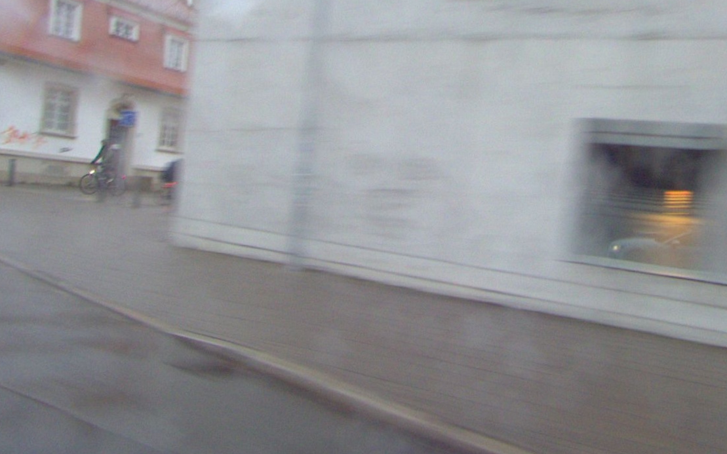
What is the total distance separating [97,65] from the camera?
1063 inches

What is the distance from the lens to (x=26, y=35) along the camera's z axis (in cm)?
2466

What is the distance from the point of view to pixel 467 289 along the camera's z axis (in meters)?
9.58

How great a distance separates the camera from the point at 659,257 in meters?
8.69

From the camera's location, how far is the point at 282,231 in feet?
37.5

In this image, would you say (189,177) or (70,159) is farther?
(70,159)

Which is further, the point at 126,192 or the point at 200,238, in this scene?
the point at 126,192

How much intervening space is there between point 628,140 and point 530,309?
2671 millimetres

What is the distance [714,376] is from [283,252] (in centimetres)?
695

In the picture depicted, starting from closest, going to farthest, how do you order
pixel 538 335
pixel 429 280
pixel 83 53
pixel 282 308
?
pixel 538 335
pixel 282 308
pixel 429 280
pixel 83 53

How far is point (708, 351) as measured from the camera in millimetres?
7618

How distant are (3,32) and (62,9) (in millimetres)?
2695

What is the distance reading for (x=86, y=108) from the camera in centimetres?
2702

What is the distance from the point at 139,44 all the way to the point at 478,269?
79.2 ft

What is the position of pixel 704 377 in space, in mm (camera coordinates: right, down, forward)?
(3472, 1471, 6357)

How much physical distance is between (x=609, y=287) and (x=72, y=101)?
2394cm

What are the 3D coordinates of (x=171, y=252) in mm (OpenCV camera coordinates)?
(-3457, 443, 12064)

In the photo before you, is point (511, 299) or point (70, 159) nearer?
point (511, 299)

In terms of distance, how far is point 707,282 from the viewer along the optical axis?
788 centimetres

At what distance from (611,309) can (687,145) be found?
2361 millimetres

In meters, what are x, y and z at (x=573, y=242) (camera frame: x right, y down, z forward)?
(2.95, 0.21, 8.89)

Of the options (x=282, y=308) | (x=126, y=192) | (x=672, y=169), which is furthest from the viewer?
(x=126, y=192)

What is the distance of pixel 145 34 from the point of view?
96.4ft
